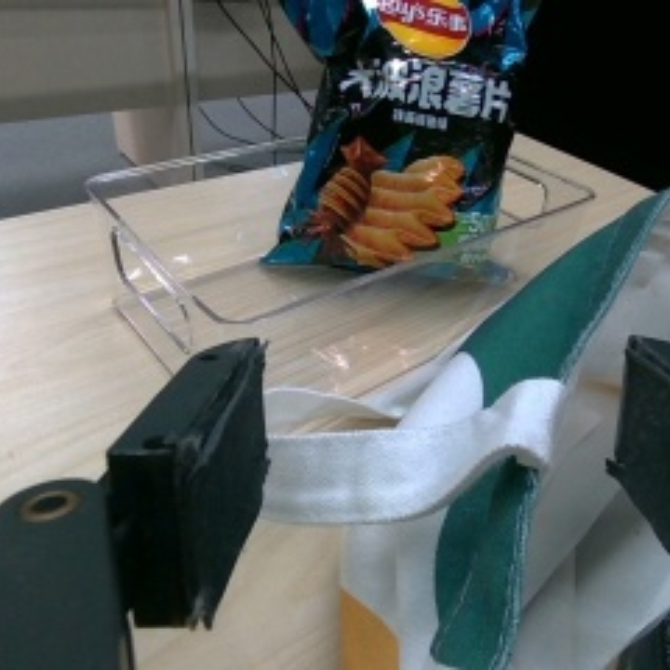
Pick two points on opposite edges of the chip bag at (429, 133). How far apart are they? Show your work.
Actual size ≈ 12.0 cm
Edge pixels: (310, 125), (510, 140)
Size in the image = √((510 - 310)² + (140 - 125)²) = 201 px
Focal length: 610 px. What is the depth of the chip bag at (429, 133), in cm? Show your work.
Distance = focal length × actual size / size in the image = 610 × 12.0 / 201 = 36.4 cm
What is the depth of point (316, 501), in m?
0.157
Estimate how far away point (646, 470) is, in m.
0.093
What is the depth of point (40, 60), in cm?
133.6
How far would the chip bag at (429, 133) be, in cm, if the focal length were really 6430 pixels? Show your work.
Distance = focal length × actual size / size in the image = 6430 × 12.0 / 201 = 383.9 cm
